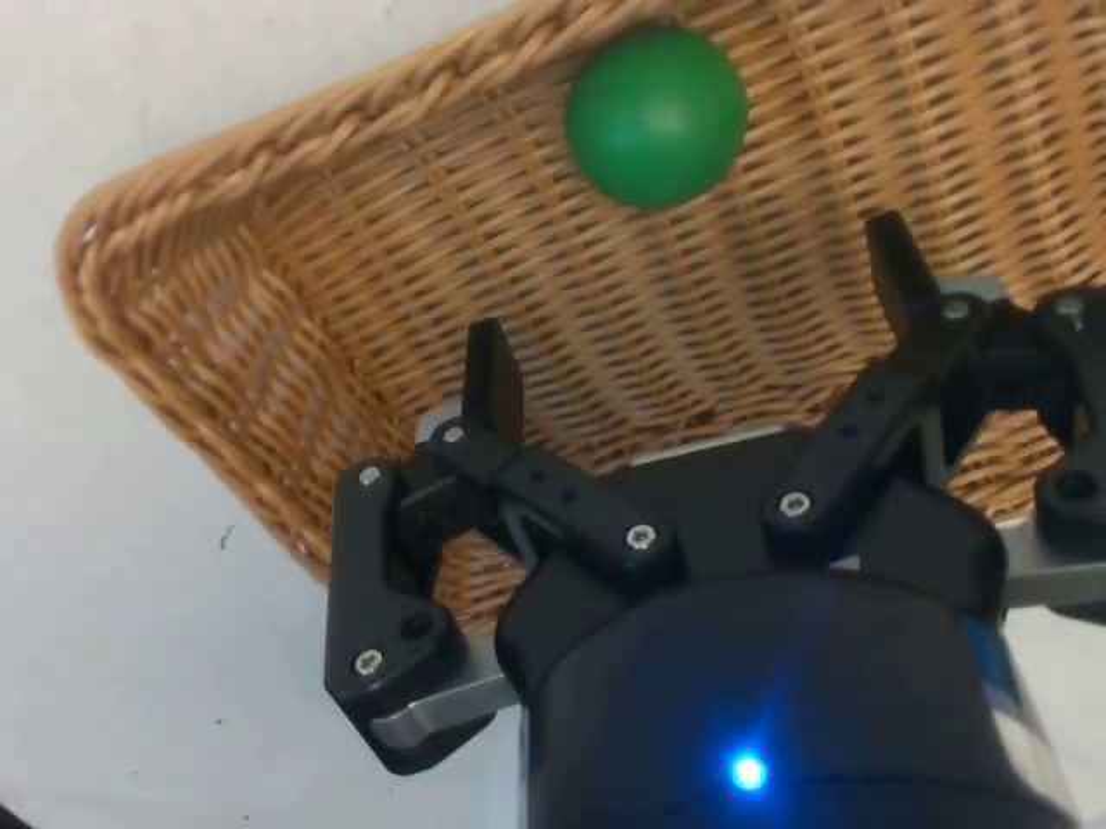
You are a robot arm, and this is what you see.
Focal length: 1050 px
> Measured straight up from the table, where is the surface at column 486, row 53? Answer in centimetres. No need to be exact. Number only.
6
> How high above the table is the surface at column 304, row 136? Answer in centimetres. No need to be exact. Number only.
6
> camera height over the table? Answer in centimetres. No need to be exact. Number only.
29
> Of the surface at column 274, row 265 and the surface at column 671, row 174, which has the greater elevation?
surface at column 671, row 174
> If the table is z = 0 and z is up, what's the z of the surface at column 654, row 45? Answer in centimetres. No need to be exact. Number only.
4
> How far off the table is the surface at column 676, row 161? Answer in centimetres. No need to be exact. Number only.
5
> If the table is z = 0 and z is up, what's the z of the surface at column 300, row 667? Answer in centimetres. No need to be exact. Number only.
0
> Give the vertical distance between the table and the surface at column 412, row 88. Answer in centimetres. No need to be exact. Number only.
6
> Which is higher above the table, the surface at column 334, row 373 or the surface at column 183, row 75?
surface at column 334, row 373
